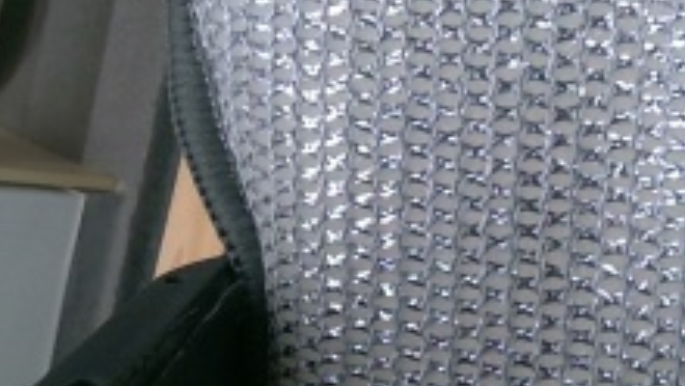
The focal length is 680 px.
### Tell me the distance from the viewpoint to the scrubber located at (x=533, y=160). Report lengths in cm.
7.7cm

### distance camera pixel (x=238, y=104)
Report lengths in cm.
8.5cm

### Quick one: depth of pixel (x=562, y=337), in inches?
3.0in

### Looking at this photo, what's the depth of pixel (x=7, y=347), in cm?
141.3cm

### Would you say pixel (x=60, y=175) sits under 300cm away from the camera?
yes

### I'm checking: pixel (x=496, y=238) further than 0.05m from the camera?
yes

